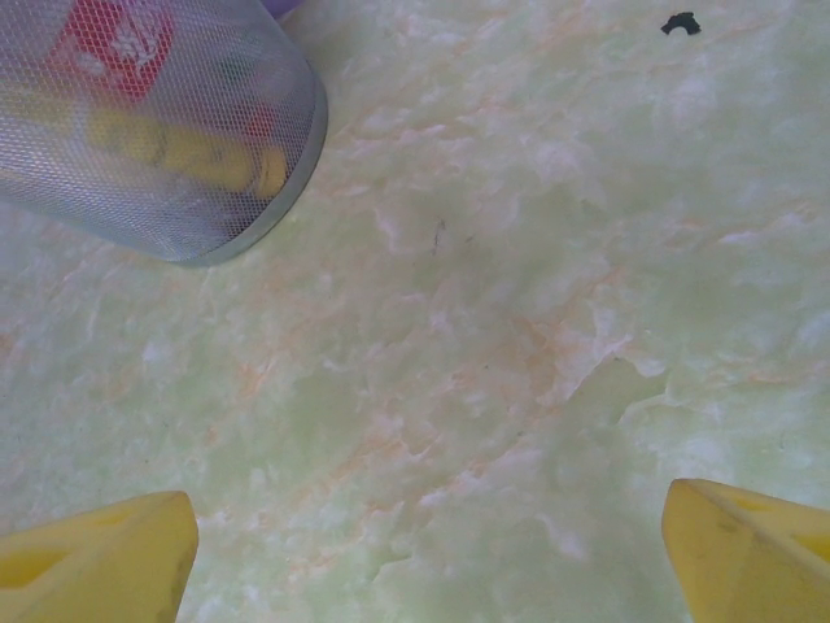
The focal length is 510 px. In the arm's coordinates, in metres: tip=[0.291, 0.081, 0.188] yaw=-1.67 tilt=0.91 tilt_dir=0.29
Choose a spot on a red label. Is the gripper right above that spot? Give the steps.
Red label: at (113, 44)
Going straight down, the gripper lands at: (592, 512)
Offset right in the image ≈ -0.175 m
Offset up in the image ≈ 0.225 m
Image right, in the arm's axes = (cos(yaw), sin(yaw)) = (cos(-1.67), sin(-1.67)) = (-0.099, -0.995)
Image up, in the arm's axes = (-sin(yaw), cos(yaw)) = (0.995, -0.099)
Move = offset right · image right + offset up · image up = -0.175 · (-0.099, -0.995) + 0.225 · (0.995, -0.099) = (0.241, 0.152) m
Target = tip + move = (0.291, 0.081) + (0.241, 0.152) = (0.532, 0.233) m
Length of the move = √(0.241² + 0.152²) = 0.285 m
Lined up (within 0.02 m)? 0.285 ≥ 0.02, so no
